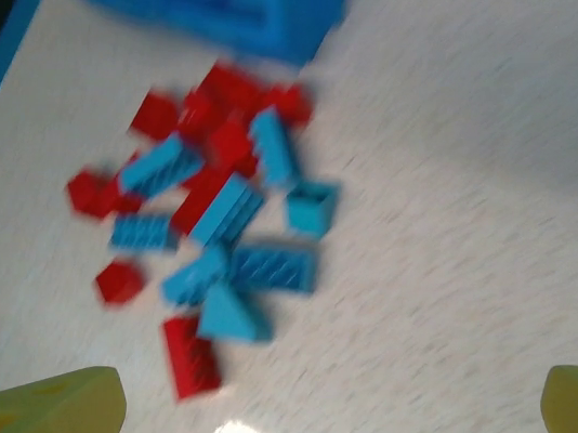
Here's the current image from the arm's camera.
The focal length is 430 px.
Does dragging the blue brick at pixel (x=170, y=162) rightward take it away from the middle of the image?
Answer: no
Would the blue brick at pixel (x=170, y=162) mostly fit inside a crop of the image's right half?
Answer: no
